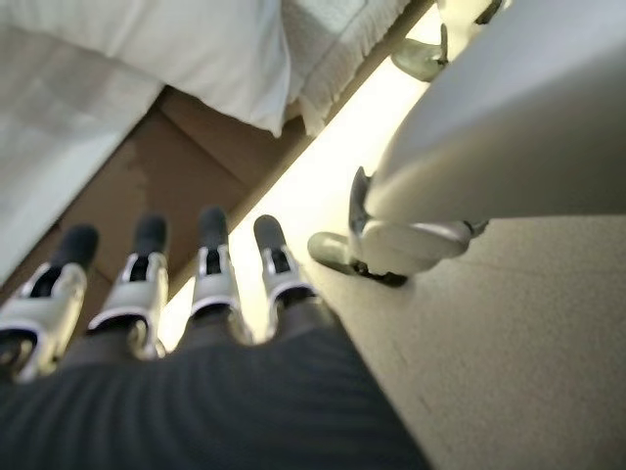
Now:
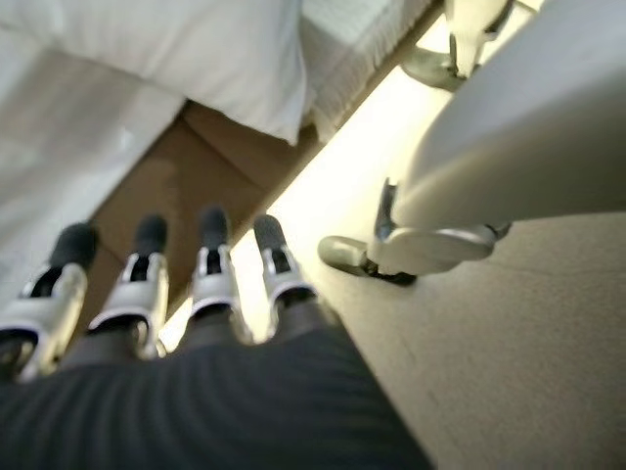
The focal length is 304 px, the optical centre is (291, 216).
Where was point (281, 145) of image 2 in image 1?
[264, 136]
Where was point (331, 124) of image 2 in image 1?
[319, 116]
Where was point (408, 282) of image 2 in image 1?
[398, 283]
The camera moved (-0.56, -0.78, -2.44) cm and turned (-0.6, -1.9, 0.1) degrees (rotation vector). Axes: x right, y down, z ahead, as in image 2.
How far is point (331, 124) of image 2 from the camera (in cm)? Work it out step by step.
Same point in image 1: (319, 116)
Lens distortion: small
With the camera's turn undone = (319, 116) rotated by (0.6, 1.9, -0.1) degrees = (329, 112)
Parallax in y = 112 - 124 = -12 px
Pixels from centre = 112 - 216 = -104 px
Depth = (focal length * move down - pixels from centre * move ahead) / parallax = (304 * (-0.78) - (-104) * (-2.44)) / (-12) = (-237.12 - 253.76) / (-12) = -490.88 / (-12) = 40.9 cm
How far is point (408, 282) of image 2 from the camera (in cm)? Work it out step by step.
Same point in image 1: (398, 283)
Lens distortion: small
With the camera's turn undone = (398, 283) rotated by (0.6, 1.9, -0.1) degrees = (409, 280)
Parallax in y = 280 - 282 = -2 px, too small to triangulate
Depth by eye ≈ 57.4 cm
